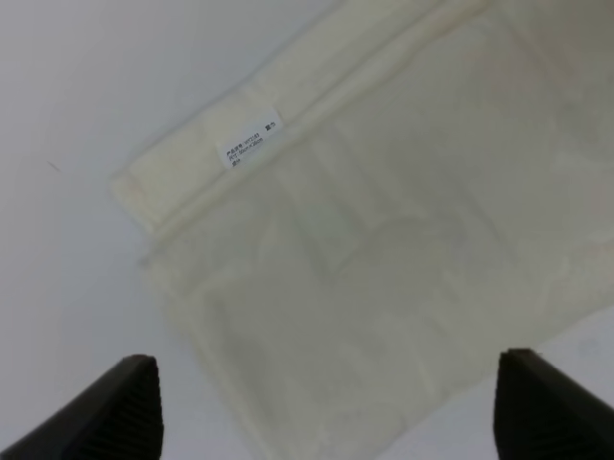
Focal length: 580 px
(1) camera to the small white printed label near (248, 149) distance pls
Answer in centimeters. Tell me briefly.
Solution: Looks like 23.2 centimetres.
(2) Quick one: depth of the spot at (222, 356) (centimeters)? Tell me briefly.
Solution: Maybe 23.6 centimetres.
(3) The spot at (547, 219) is how far from the camera (centimeters)? Tell me briefly.
Solution: Approximately 22.3 centimetres.
(4) Depth of the spot at (44, 436) from the viewer (centimeters)? Tell me briefly.
Solution: 8.9 centimetres, roughly.
(5) Estimate the camera's range to the spot at (119, 167). Answer in centimeters. Tell me briefly.
Solution: Estimated at 23.6 centimetres.
(6) Based on this photo, what's the distance between the small white printed label near (248, 149) and the spot at (44, 436) (centimeters)? Tell me briefly.
Solution: Straight line: 15.7 centimetres.
